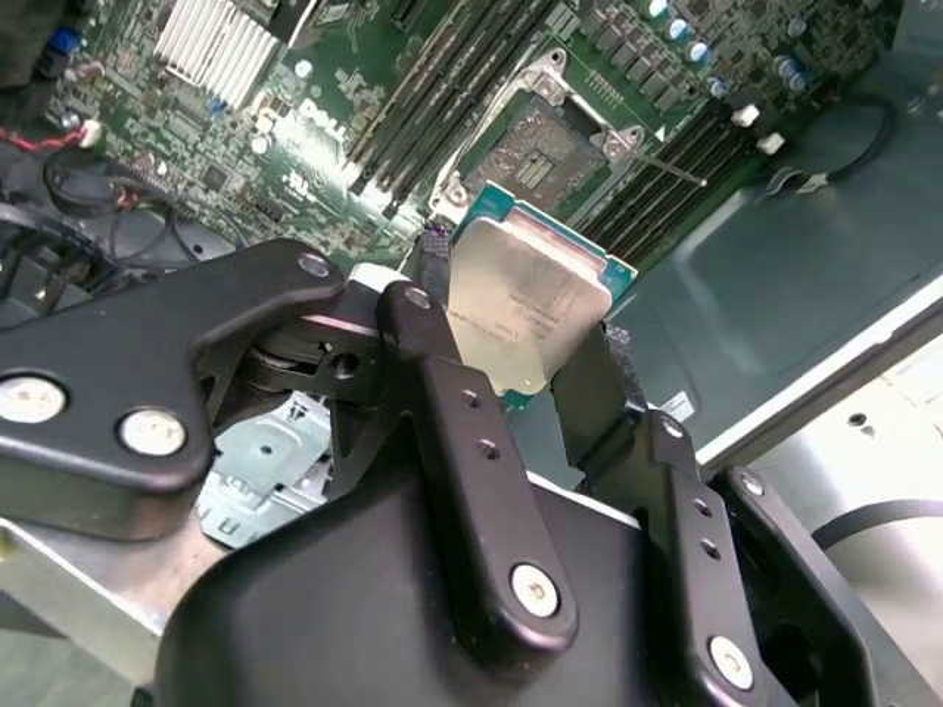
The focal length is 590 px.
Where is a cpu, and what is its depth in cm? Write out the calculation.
Location: (523, 302)
Opposite edges: (449, 258), (579, 342)
Span in the image = sqrt((579 - 449)**2 + (342 - 258)**2) = 155 px
Actual span ~ 4.0 cm
Distance = focal length * actual span / span in the image = 590 * 4.0 / 155 = 15.2 cm
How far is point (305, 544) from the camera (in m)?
0.061
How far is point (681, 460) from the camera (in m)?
0.111
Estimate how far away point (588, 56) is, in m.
0.280
